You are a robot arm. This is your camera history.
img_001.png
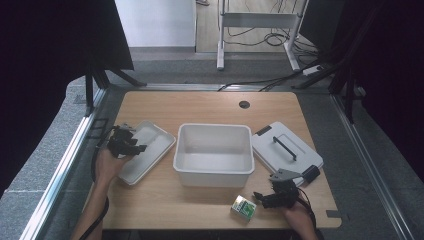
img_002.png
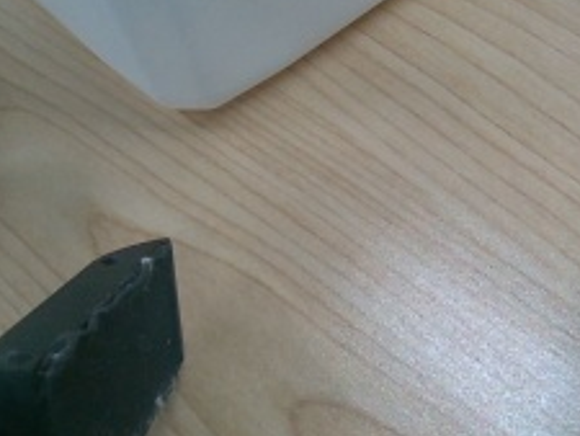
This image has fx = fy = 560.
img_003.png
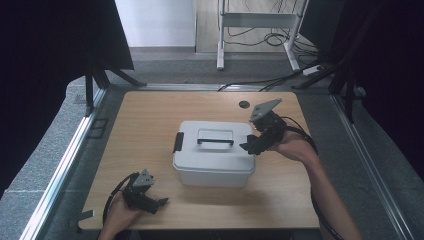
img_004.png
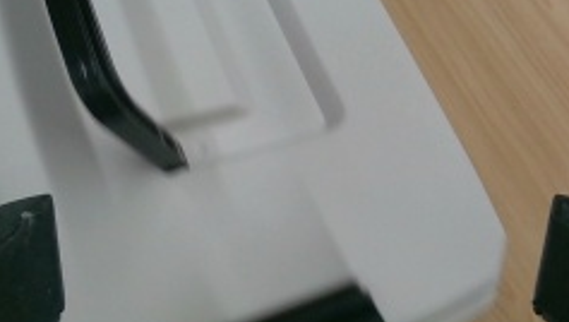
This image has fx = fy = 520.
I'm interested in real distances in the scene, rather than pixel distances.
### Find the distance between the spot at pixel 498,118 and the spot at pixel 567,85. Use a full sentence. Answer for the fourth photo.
The distance separating the spot at pixel 498,118 and the spot at pixel 567,85 is roughly 7.0 cm.

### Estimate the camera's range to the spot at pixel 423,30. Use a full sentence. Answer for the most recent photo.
The scene depth at the spot at pixel 423,30 is 38.6 cm.

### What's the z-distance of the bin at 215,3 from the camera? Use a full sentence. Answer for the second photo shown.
The bin at 215,3 appears at a camera distance of 10.5 cm.

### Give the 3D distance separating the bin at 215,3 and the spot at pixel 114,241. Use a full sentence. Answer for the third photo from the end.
The spot at pixel 114,241 lies at a distance from the bin at 215,3 of about 5.0 cm.

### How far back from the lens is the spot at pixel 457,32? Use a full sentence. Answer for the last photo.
The spot at pixel 457,32 lies at roughly 39.2 cm from the camera.

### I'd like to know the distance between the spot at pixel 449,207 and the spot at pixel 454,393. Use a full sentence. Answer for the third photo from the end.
The distance of the spot at pixel 449,207 from the spot at pixel 454,393 is about 3.7 cm.

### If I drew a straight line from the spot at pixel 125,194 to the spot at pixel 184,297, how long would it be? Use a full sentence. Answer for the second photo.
The real-world distance between the spot at pixel 125,194 and the spot at pixel 184,297 is approximately 2.8 cm.

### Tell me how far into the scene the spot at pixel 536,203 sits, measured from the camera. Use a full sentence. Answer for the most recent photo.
From the lens, the spot at pixel 536,203 is about 34.2 cm away.

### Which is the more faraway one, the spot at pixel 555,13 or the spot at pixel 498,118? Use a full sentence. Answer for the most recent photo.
Of the spot at pixel 555,13 and the spot at pixel 498,118, the camera is farther from the spot at pixel 555,13.

